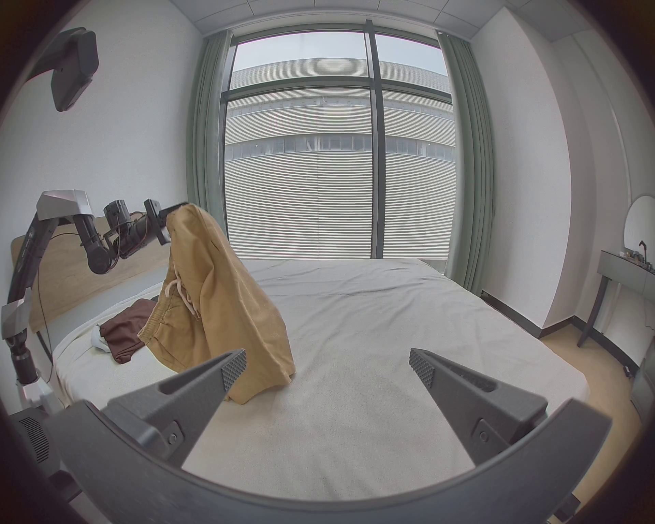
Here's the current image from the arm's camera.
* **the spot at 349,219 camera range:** 156 cm
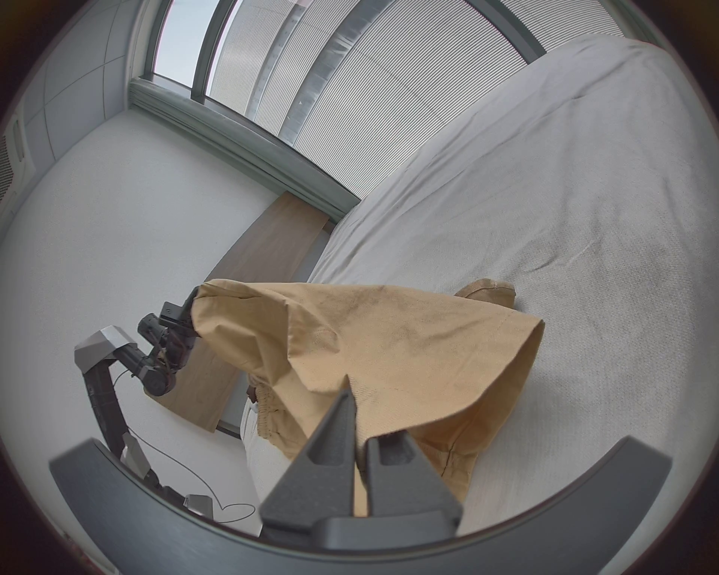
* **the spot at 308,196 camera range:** 128 cm
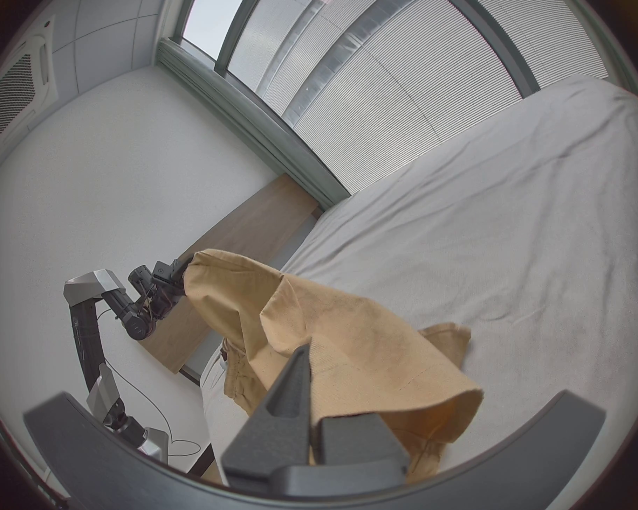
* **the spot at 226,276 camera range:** 24 cm
